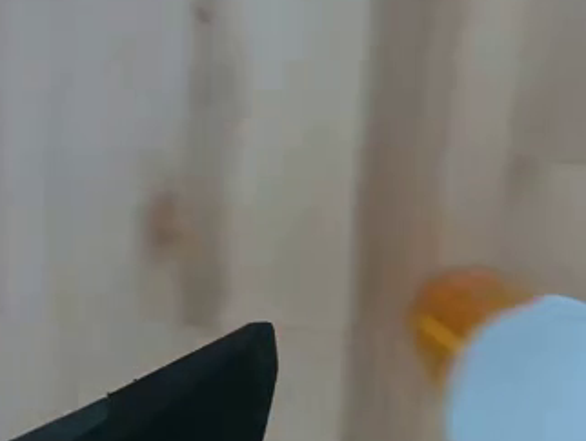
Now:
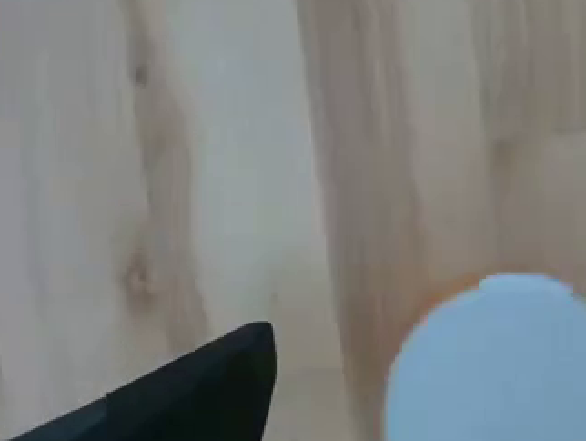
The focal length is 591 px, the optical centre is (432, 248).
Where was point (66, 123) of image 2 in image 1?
[114, 46]
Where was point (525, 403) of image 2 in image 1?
[556, 397]
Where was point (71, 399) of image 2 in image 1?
[73, 323]
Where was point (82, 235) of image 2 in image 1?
[112, 164]
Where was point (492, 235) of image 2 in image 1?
[495, 237]
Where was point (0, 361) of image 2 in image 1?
[0, 275]
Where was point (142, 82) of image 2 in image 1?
[206, 21]
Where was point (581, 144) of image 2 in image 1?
[582, 174]
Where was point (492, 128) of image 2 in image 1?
[515, 144]
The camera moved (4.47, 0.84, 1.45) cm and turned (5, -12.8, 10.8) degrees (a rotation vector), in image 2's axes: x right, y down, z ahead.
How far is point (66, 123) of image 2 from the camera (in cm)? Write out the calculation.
Same point in image 1: (114, 46)
Lens distortion: small
Without the rotation = (114, 46) rotated by (-5, 12.8, -10.8) degrees = (249, 161)
Disparity in x = 249 - 66 = 183 px
Pixels from centre = 249 - 432 = -183 px
Depth = (focal length × move right - pixels from centre × move ahead) / disparity = (591 × 4.47 - (-183) × 1.45) / 183 = (2641.77 - (-265.35)) / 183 = 2907.12 / 183 = 15.9 cm
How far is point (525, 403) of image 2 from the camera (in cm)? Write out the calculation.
Same point in image 1: (556, 397)
Lens distortion: small
Without the rotation = (556, 397) rotated by (-5, 12.8, -10.8) degrees = (743, 426)
Disparity in x = 743 - 525 = 218 px
Pixels from centre = 743 - 432 = 311 px
Depth = (focal length × move right - pixels from centre × move ahead) / disparity = (591 × 4.47 - 311 × 1.45) / 218 = (2641.77 - 450.95) / 218 = 2190.82 / 218 = 10.0 cm
